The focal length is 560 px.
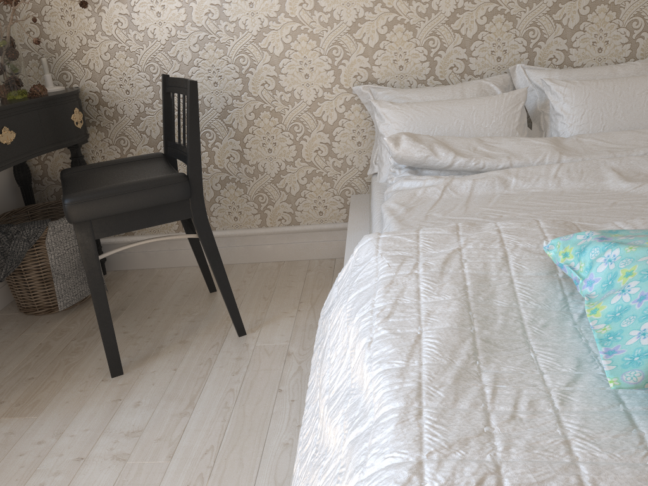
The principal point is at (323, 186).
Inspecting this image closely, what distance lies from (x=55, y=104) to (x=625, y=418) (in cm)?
199

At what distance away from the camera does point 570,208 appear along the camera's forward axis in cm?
139

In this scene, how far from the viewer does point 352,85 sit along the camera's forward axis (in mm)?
2209

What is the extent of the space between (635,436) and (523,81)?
166cm

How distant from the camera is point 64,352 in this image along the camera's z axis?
188 cm

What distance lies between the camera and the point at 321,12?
7.01ft

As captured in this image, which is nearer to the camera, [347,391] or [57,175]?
[347,391]

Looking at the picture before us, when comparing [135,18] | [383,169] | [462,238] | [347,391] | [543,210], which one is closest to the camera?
[347,391]

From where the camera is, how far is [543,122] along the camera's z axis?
6.56 ft

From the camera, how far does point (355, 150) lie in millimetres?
2285

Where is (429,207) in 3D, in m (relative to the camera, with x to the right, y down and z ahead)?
(0.28, 0.06, 1.49)

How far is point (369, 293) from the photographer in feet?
3.29

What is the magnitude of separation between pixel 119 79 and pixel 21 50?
1.36 ft

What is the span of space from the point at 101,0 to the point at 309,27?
826 mm

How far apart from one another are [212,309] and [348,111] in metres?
0.93

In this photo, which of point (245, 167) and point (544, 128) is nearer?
point (544, 128)

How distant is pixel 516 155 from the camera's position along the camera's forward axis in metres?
1.69

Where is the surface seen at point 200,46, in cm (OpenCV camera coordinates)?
(-49, -56, 221)

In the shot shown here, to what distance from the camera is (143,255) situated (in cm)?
248

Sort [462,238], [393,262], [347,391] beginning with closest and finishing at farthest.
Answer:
[347,391] < [393,262] < [462,238]

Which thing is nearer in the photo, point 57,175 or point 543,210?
point 543,210

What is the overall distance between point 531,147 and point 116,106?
1626mm

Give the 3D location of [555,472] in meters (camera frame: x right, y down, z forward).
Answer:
(0.25, 0.30, 0.59)
